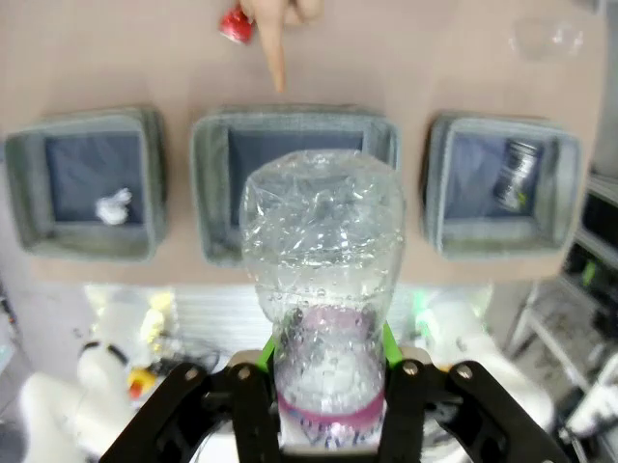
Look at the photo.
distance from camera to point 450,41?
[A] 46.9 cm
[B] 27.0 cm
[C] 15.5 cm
A
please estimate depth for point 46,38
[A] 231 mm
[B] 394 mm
B
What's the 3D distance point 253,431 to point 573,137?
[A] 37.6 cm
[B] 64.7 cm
B
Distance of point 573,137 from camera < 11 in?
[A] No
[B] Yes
A
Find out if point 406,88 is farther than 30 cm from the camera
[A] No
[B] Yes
B
